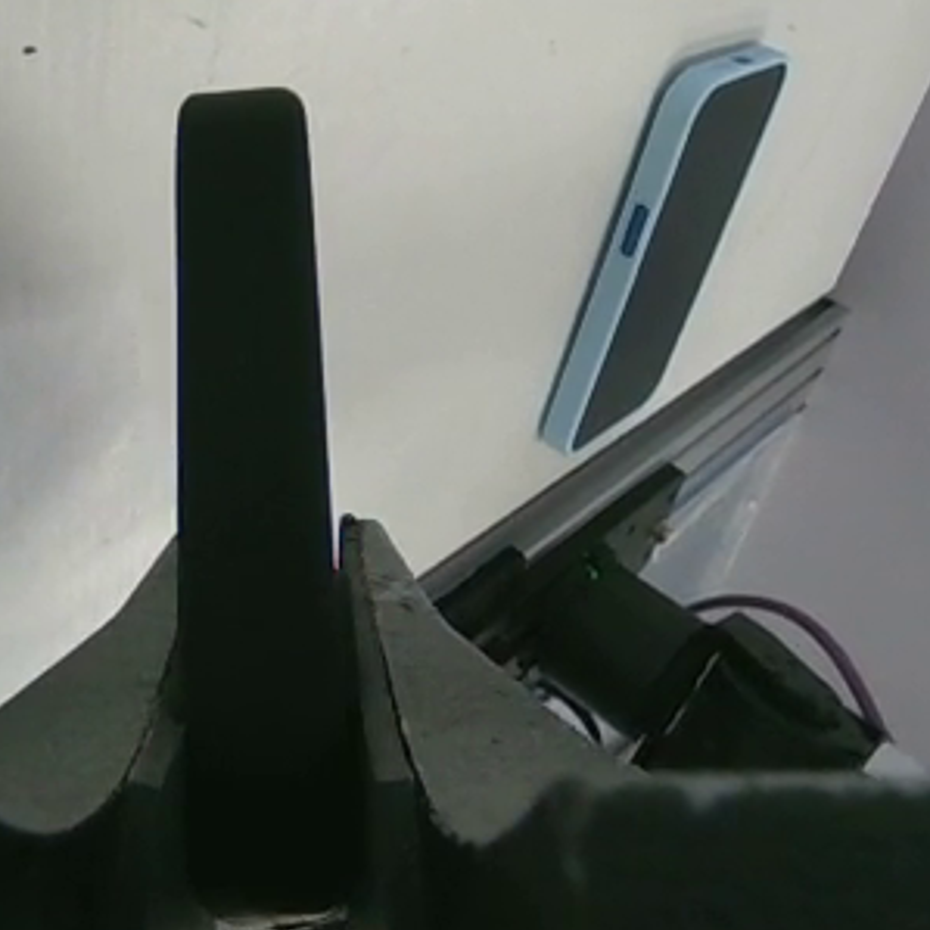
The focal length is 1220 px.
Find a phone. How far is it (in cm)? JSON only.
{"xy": [667, 244], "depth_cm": 41.1}
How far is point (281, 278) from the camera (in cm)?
10.6
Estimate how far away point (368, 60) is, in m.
0.262
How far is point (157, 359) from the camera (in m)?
0.264
